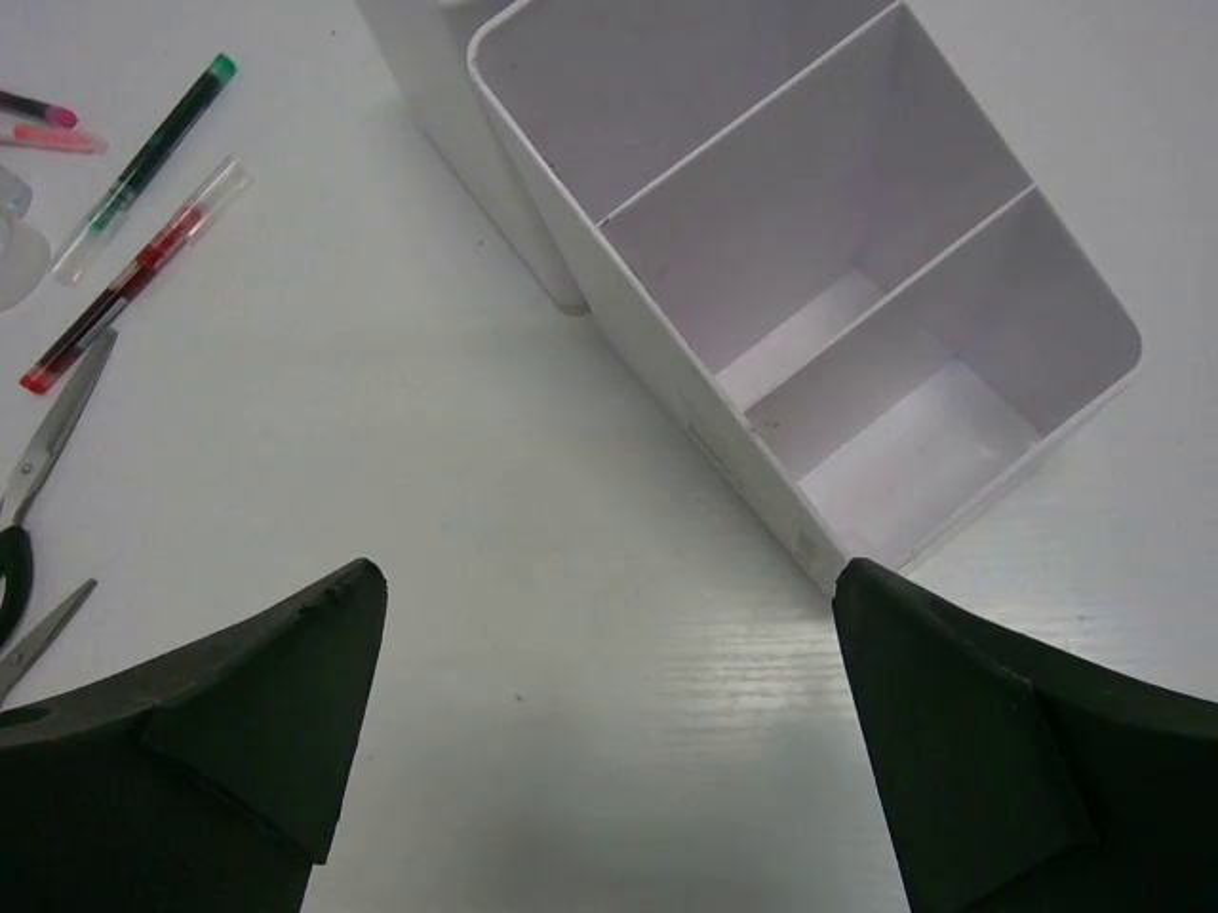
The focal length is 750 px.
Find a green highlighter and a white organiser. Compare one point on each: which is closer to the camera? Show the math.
Green highlighter: pixel (99, 227), depth: about 35.9 cm
White organiser: pixel (796, 227), depth: about 22.1 cm
Comparison: 22.1 < 35.9
Closer: white organiser
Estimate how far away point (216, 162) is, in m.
0.366
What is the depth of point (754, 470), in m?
0.198
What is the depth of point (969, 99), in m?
0.173
